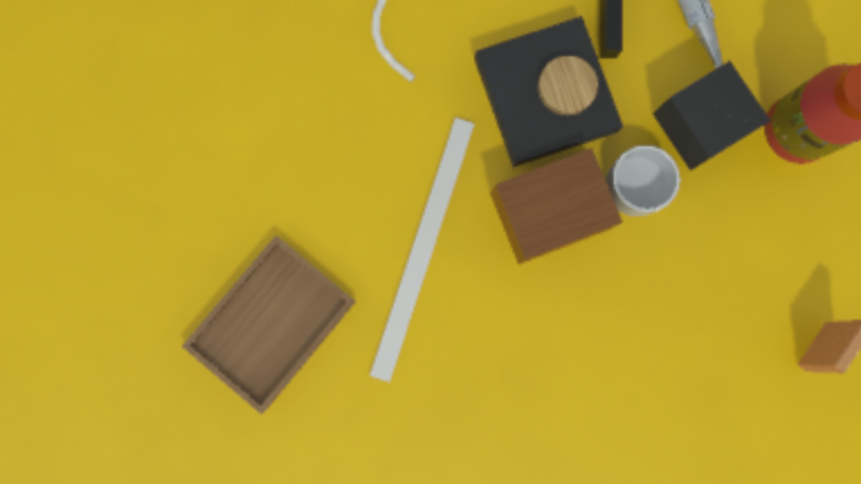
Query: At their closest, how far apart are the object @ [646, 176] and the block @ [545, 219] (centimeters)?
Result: 0.6
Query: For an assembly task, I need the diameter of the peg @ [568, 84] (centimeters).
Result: 3.5
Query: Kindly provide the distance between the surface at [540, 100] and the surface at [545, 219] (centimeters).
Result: 7.8
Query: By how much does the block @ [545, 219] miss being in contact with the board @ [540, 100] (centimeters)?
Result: 0.9
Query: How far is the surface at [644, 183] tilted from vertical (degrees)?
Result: 90
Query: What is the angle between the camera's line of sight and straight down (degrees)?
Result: 6
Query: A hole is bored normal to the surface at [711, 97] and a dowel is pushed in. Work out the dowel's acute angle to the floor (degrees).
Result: 90
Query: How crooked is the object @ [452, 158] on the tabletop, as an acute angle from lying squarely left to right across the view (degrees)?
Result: 72
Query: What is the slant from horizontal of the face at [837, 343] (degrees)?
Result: 89
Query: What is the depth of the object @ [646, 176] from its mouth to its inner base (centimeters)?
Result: 2.5
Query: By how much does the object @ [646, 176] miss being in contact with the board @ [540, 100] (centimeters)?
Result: 1.6
